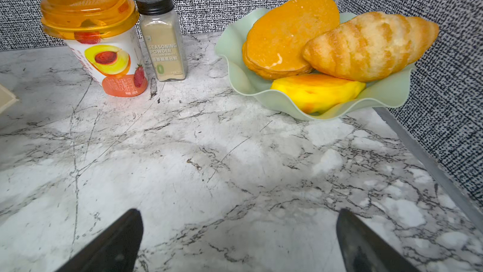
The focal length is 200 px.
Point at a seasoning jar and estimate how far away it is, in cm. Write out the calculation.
Location: (163, 39)
Edges: (144, 39), (180, 32)
Apparent size = √((180 - 144)² + (39 - 32)²) = 37 px
True size ≈ 4.7 cm
Distance from the camera = focal length × true size / apparent size = 200 × 4.7 / 37 = 25.4 cm
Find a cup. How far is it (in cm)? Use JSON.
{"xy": [96, 39], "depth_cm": 21.6}
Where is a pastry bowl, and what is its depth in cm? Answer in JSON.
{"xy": [388, 95], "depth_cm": 20.1}
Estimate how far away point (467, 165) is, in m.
0.234
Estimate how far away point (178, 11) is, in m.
0.425
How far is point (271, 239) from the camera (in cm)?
16.3
